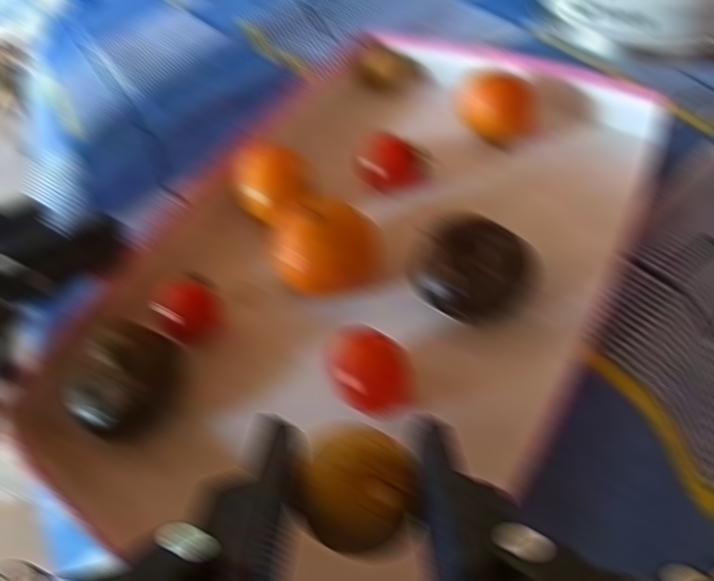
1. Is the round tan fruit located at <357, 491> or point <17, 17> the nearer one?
the round tan fruit located at <357, 491>
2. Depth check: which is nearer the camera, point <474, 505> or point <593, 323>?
point <474, 505>
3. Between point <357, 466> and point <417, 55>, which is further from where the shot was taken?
point <417, 55>
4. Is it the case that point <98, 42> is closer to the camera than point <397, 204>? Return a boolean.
false
